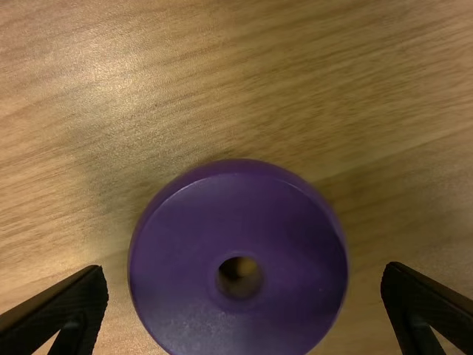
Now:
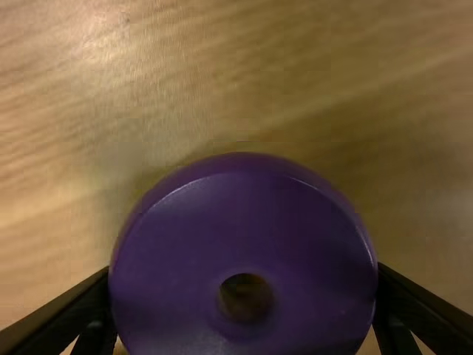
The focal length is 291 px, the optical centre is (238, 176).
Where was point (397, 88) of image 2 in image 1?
[389, 162]
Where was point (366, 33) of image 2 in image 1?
[360, 117]
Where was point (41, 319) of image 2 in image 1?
on the gripper
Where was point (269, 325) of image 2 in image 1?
moved
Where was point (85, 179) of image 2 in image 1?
[110, 238]
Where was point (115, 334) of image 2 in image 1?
on the gripper
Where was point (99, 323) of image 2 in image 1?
on the gripper
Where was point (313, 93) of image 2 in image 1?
[315, 166]
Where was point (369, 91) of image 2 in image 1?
[364, 165]
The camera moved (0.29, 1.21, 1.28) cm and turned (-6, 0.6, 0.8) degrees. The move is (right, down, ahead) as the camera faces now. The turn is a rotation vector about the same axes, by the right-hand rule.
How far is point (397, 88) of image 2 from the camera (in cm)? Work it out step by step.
Match in image 1: (389, 162)
Lens distortion: small
Without the rotation = (389, 162) rotated by (6, -0.6, -0.8) degrees = (386, 129)
Disparity in y = 129 - 88 = 41 px
Pixels from centre = 129 - 176 = -47 px
Depth = (focal length * move down - pixels from centre * move ahead) / disparity = (291 * 1.21 - (-47) * 1.28) / 41 = (352.11 - (-60.16)) / 41 = 412.27 / 41 = 10.1 cm
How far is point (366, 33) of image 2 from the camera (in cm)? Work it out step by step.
Match in image 1: (360, 117)
Lens distortion: small
Without the rotation = (360, 117) rotated by (6, -0.6, -0.8) degrees = (359, 83)
Disparity in y = 83 - 33 = 50 px
Pixels from centre = 83 - 176 = -93 px
Depth = (focal length * move down - pixels from centre * move ahead) / disparity = (291 * 1.21 - (-93) * 1.28) / 50 = (352.11 - (-119.04)) / 50 = 471.15 / 50 = 9.4 cm
